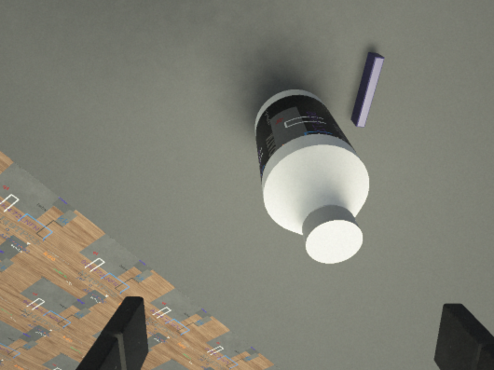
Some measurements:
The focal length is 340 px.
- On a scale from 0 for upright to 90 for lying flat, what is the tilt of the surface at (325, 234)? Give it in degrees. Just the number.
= 90
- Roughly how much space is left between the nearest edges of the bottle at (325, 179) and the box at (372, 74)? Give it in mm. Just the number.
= 19
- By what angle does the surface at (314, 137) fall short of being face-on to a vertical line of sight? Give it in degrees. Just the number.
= 90
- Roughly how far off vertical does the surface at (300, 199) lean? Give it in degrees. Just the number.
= 34
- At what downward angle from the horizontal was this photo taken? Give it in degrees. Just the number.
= 58
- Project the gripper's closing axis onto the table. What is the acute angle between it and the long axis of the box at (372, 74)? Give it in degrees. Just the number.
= 84
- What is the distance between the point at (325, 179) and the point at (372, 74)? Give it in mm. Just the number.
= 128
